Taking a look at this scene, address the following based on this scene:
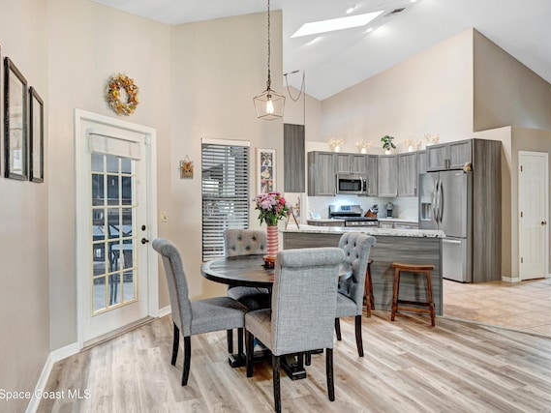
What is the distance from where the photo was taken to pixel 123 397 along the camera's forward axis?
8.16 feet

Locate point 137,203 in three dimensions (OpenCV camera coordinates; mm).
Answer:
(-1437, -31, 3981)

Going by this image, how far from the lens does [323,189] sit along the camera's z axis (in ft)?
24.8

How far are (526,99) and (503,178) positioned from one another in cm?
196

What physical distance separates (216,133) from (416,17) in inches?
167

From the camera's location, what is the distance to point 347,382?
2.72 meters

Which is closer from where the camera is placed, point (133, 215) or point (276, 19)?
point (133, 215)

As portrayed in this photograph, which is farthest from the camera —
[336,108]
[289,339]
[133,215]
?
[336,108]

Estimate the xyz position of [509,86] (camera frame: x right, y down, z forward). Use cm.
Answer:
(415, -213, 687)

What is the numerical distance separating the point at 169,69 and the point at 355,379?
3.66m

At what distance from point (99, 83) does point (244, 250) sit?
6.72ft

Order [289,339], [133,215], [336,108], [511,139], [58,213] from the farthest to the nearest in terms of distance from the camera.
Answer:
[336,108]
[511,139]
[133,215]
[58,213]
[289,339]

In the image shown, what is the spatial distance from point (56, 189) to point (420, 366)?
10.5 feet

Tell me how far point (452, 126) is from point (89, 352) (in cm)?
653

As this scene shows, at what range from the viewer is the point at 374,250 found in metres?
4.43

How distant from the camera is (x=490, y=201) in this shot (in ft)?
20.1

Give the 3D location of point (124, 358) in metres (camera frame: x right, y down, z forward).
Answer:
(-1.23, 1.24, 3.11)

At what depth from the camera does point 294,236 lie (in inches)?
185

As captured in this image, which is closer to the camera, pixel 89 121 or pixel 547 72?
pixel 89 121

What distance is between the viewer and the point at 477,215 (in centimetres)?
598

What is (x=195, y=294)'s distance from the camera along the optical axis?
464 cm

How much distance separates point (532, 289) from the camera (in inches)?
221

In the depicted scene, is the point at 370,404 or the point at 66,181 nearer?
the point at 370,404
